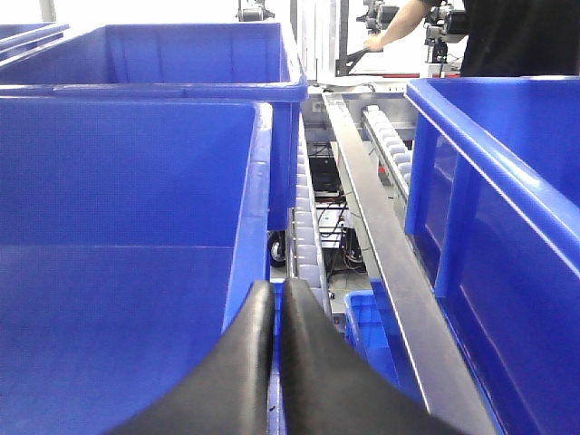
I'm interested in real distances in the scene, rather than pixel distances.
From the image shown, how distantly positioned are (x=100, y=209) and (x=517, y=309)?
377mm

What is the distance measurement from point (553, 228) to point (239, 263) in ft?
0.483

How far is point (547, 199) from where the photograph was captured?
0.740 feet

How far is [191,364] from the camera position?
0.341 meters

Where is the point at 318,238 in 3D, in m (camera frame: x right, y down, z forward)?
(0.046, 0.048, 0.520)

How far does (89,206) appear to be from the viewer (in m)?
0.452

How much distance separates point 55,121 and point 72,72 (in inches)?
13.50

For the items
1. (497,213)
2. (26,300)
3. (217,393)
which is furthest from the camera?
(26,300)

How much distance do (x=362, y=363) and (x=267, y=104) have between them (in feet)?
1.141

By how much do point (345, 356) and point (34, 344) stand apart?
36.1 cm

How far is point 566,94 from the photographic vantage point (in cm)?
44.5

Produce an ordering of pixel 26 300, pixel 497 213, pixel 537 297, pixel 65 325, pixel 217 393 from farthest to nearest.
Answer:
pixel 26 300 → pixel 65 325 → pixel 497 213 → pixel 537 297 → pixel 217 393

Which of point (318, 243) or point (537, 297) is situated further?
point (318, 243)

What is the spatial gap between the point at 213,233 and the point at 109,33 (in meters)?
0.570

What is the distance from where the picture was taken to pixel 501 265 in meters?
0.307

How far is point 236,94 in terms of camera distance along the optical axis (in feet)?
1.380

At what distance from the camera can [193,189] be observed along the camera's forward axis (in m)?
0.442

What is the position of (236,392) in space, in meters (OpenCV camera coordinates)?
(-0.006, 0.029, 0.067)

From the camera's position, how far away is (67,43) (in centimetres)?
69.7

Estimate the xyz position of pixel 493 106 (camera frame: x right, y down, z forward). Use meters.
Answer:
(0.213, -0.091, 0.448)

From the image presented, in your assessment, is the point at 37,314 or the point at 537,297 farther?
the point at 37,314

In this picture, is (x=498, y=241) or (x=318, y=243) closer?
(x=498, y=241)

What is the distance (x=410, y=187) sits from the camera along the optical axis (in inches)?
18.83
